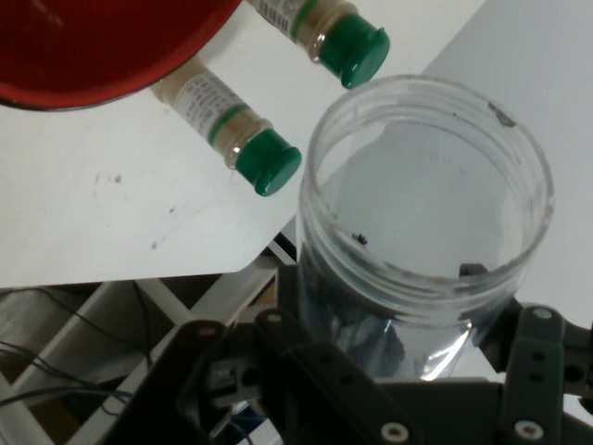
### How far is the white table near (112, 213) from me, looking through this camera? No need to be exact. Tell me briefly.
Its depth is about 429 millimeters.

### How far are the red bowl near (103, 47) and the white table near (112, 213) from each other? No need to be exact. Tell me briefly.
My estimate is 206 millimeters.

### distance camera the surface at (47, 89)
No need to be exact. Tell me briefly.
Its depth is about 218 millimeters.

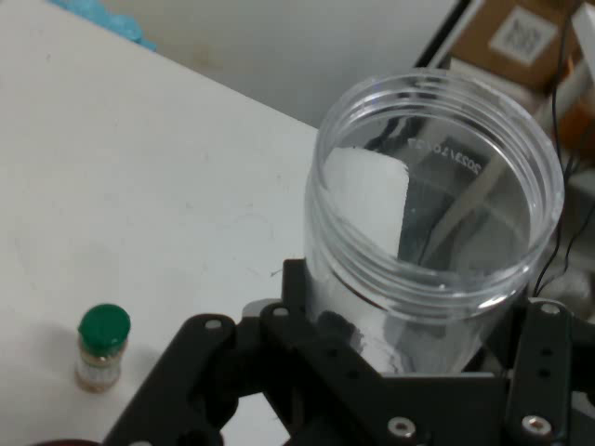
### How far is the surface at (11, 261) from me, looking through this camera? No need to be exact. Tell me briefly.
Its depth is about 540 millimeters.

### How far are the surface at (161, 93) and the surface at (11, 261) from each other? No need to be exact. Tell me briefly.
My estimate is 299 millimeters.

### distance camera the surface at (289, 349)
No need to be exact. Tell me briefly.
Its depth is about 123 millimeters.

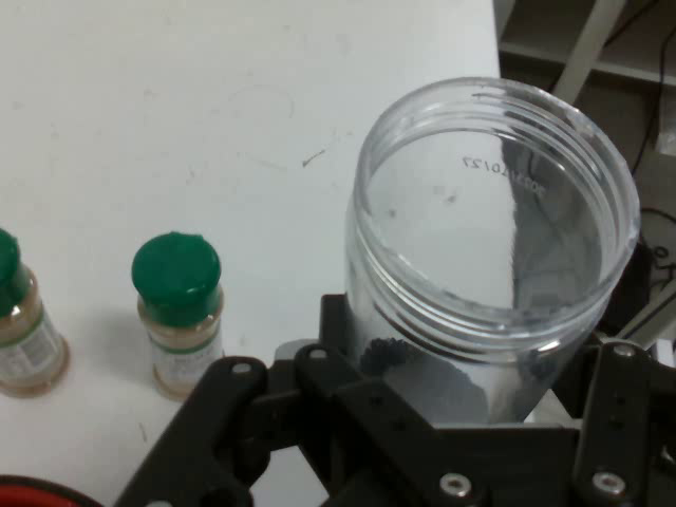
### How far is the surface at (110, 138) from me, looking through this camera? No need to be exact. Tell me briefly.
Its depth is about 432 millimeters.

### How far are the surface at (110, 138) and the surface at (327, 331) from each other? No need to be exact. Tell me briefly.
My estimate is 320 millimeters.

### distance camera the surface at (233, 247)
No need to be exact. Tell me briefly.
Its depth is about 396 millimeters.

